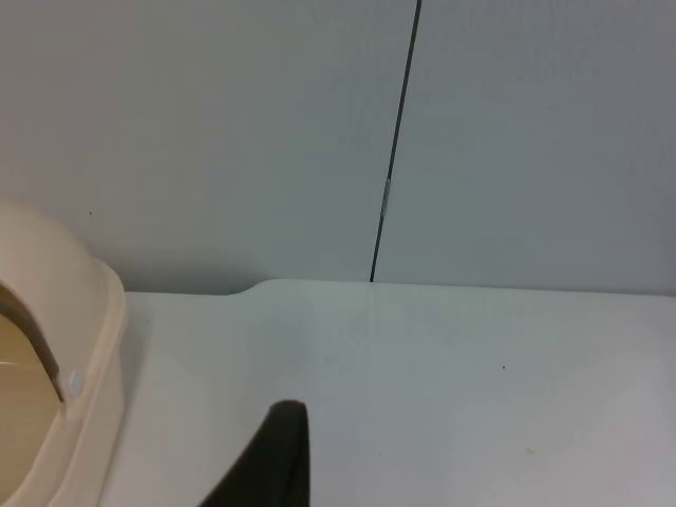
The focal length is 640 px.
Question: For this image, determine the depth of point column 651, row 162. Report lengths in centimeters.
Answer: The depth is 59.5 centimeters.

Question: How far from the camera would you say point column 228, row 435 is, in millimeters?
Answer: Estimated at 558 millimeters.

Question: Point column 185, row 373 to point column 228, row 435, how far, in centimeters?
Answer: About 8.1 centimeters.

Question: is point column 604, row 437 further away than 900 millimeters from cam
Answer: no

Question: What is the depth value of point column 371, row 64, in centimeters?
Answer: Roughly 51.6 centimeters from the viewpoint.

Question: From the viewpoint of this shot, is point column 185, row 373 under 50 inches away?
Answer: yes

